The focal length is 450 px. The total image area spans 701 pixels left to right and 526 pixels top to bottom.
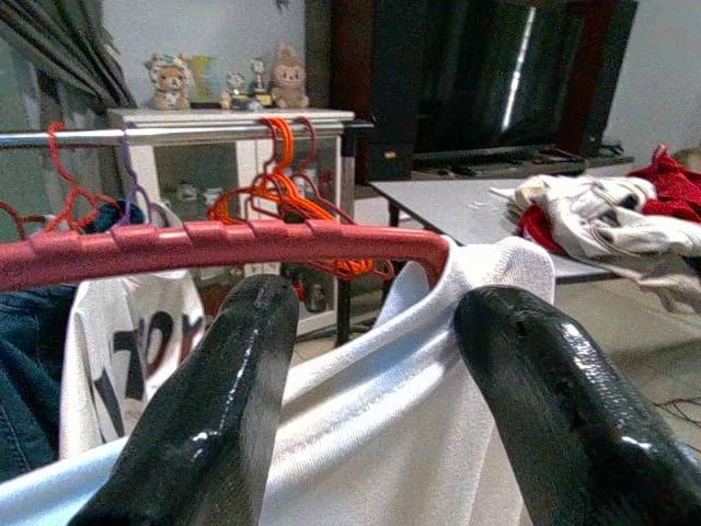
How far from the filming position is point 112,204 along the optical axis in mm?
516

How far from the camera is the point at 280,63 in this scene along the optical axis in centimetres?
133.9

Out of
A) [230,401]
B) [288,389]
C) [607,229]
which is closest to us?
[230,401]

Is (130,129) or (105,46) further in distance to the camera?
(105,46)

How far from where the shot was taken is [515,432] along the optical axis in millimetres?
75

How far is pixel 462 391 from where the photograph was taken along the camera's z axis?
0.11 m

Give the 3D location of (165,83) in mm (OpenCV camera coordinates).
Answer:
(-494, -467, 1174)

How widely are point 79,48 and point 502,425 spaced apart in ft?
4.39

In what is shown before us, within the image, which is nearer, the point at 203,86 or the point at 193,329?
the point at 193,329

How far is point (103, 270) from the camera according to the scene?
0.12 m

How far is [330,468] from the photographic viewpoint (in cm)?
9.6

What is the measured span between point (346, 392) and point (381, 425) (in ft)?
0.04

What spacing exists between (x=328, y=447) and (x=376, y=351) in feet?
0.07

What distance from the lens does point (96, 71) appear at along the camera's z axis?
3.694 ft

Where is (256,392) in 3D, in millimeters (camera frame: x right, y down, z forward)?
(-14, 20, 66)

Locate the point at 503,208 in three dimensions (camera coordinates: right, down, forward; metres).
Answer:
(0.334, -0.108, 0.963)

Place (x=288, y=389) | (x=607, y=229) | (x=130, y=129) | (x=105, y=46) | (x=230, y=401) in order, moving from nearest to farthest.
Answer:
(x=230, y=401), (x=288, y=389), (x=130, y=129), (x=607, y=229), (x=105, y=46)

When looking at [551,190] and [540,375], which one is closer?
[540,375]

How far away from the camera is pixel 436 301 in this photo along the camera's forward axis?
101mm

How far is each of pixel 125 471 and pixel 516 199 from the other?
35.85 inches

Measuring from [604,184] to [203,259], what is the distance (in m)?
0.84

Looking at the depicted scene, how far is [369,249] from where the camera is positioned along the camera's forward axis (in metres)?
0.10
